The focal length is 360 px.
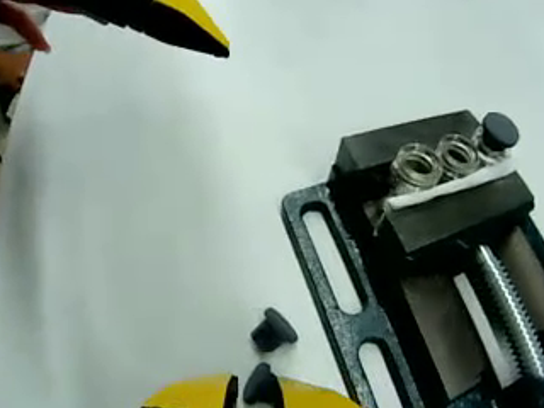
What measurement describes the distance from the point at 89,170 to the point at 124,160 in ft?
0.082

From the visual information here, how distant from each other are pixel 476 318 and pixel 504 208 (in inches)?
1.85

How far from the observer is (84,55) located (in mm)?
288

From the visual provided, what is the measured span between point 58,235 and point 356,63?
23.6 cm

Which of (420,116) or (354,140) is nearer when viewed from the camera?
(354,140)

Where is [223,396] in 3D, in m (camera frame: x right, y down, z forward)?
(-0.012, 0.051, 0.085)

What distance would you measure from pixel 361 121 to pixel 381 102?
26 millimetres

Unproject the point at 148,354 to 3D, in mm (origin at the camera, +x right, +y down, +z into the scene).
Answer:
(-54, 68, 145)

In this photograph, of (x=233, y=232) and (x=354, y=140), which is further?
(x=233, y=232)

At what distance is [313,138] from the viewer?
211mm

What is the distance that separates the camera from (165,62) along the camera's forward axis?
0.265 meters

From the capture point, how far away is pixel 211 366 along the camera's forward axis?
142 mm

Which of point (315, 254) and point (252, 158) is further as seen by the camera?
point (252, 158)

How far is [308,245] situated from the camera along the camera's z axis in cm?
16.9

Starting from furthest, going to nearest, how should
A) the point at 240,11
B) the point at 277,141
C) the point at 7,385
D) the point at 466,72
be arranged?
the point at 240,11 > the point at 466,72 > the point at 277,141 > the point at 7,385

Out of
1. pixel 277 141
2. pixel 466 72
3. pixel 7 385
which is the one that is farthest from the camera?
pixel 466 72

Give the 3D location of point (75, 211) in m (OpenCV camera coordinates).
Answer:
(-0.114, 0.005, 0.188)

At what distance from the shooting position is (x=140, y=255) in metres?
0.172

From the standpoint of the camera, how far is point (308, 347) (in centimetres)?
14.6

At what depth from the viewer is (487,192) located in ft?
0.440

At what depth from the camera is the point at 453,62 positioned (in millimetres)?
259

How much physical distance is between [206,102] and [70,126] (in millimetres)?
104

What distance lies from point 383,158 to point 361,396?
99 millimetres
